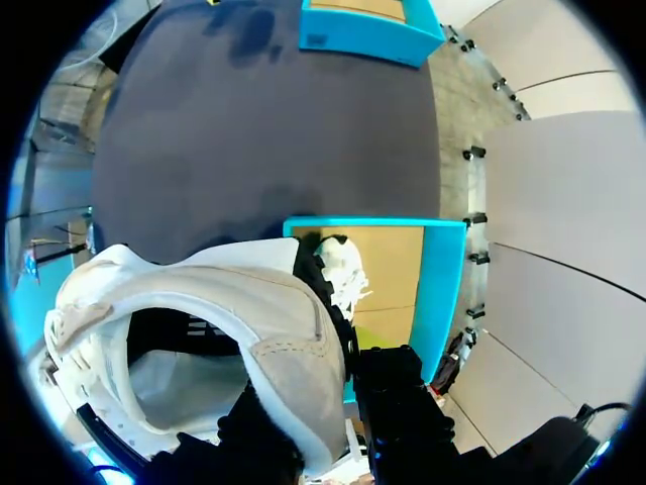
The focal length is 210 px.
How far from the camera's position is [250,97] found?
338mm

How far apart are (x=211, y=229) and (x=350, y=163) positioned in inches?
12.48

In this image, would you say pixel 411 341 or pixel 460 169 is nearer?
pixel 411 341

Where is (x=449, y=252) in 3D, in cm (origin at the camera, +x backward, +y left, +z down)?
(-36.6, -21.4, 0.6)

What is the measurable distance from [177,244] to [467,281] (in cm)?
181.1

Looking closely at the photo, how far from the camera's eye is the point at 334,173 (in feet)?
1.328

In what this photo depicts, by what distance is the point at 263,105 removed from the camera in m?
0.348

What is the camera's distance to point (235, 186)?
37.6 cm

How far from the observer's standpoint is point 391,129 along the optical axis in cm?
40.2

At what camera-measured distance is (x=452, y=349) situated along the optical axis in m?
1.603

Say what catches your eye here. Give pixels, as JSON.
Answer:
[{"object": "shoe", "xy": [253, 314]}]

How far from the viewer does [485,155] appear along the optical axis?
1.175m

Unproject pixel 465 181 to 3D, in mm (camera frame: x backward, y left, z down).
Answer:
(-1296, -940, -492)

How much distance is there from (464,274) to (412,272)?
1293 millimetres

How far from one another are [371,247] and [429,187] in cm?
19.6

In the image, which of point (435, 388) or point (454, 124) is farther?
point (435, 388)

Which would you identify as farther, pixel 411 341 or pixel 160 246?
pixel 411 341

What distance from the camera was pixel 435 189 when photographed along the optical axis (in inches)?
17.64
